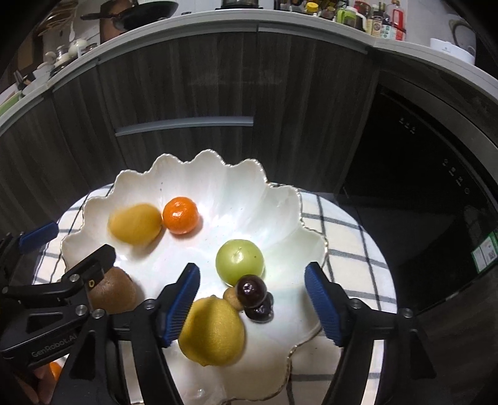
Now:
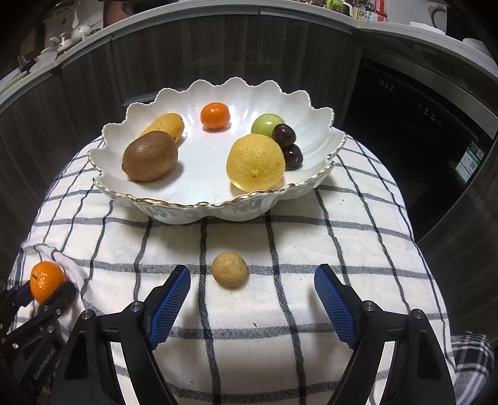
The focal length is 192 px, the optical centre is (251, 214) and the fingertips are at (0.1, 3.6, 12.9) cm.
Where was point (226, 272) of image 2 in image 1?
out of view
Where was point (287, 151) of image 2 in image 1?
[252, 310]
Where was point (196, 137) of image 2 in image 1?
[162, 246]
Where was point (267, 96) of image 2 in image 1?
[246, 181]
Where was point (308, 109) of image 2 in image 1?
[295, 224]
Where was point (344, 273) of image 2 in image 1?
out of view
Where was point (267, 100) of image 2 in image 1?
[246, 188]
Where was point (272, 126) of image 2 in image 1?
[238, 274]
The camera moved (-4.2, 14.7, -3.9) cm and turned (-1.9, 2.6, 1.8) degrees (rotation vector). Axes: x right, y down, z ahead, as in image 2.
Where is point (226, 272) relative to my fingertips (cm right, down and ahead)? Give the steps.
Match in image 1: out of view, so can't triangulate
Estimated depth ≈ 13.1 cm
Right of the camera ≈ -1.8 cm
Down from the camera ≈ 4.1 cm
From the fingertips = (right, down, depth) - fingertips = (-1.8, 4.1, 13.1) - (0.1, 3.6, 12.9) = (-1.9, 0.5, 0.2) cm
Is that point where the fingertips would close? yes
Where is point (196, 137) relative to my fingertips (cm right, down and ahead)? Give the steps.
Match in image 1: (162, 246)
Lens distortion: too large to triangulate
Estimated depth ≈ 26.0 cm
Right of the camera ≈ -8.2 cm
Down from the camera ≈ -11.5 cm
From the fingertips = (right, down, depth) - fingertips = (-8.2, -11.5, 26.0) - (0.1, 3.6, 12.9) = (-8.3, -15.1, 13.1) cm
Is that point where the fingertips would close? no
